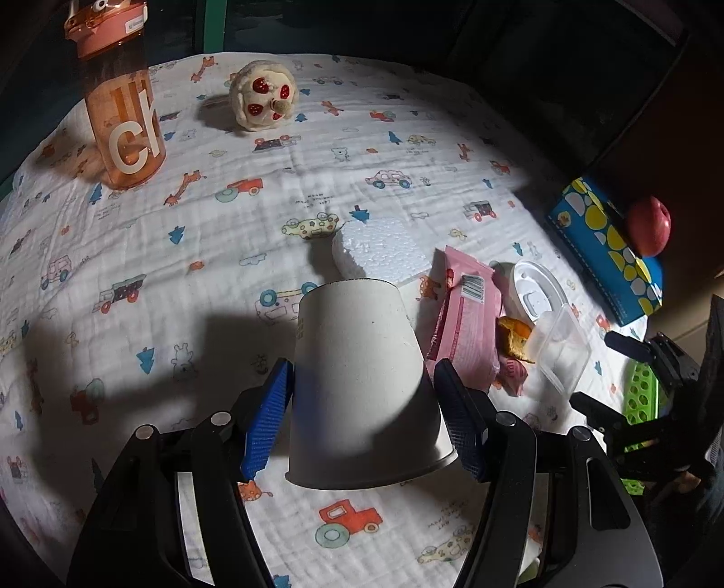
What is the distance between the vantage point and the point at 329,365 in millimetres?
102

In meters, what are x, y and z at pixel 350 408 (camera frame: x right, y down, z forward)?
(-0.005, 0.040, 0.091)

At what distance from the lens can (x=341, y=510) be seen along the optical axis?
138mm

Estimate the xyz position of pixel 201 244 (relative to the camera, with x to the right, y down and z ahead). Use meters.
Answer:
(-0.132, -0.039, 0.197)

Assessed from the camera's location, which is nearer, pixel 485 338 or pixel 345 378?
pixel 345 378

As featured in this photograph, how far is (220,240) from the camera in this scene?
0.202m

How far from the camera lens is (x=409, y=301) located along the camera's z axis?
0.222 meters

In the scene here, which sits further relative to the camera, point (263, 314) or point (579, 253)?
point (579, 253)

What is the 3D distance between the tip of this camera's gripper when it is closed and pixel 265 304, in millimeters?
96

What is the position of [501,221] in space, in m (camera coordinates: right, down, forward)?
(0.168, -0.086, 0.306)

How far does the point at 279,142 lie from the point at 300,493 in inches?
13.02

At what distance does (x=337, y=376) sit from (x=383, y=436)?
2.8 centimetres

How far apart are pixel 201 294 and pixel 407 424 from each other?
169 millimetres

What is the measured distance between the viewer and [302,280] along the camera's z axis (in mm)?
206

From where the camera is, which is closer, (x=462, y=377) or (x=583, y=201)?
(x=462, y=377)

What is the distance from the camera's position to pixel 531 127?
1.702 ft

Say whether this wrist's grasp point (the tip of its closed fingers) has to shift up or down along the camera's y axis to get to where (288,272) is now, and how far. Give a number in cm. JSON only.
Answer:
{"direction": "up", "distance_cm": 4.9}

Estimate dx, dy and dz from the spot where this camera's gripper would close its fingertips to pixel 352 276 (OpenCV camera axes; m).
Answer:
(-0.008, -0.046, 0.068)

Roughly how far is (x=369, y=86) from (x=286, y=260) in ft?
1.337

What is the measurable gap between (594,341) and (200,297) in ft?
1.376

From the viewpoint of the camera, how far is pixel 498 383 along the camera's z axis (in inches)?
8.15

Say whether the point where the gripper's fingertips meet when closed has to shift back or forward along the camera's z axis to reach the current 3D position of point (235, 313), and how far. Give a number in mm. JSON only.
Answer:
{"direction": "forward", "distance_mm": 51}

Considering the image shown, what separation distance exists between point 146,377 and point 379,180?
0.916 ft

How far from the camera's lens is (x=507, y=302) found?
9.10 inches

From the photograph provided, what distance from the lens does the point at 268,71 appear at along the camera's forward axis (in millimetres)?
218

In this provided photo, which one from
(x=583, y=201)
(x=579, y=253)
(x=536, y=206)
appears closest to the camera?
(x=583, y=201)

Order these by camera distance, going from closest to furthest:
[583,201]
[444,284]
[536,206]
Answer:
1. [444,284]
2. [583,201]
3. [536,206]
